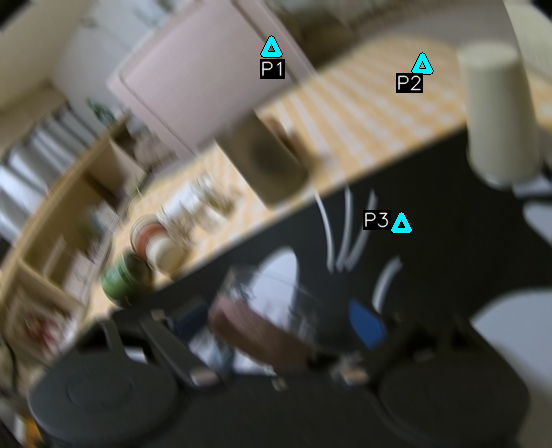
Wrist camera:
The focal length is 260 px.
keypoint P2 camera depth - 0.326m
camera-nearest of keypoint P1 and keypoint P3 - keypoint P3
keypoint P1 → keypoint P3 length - 0.628m
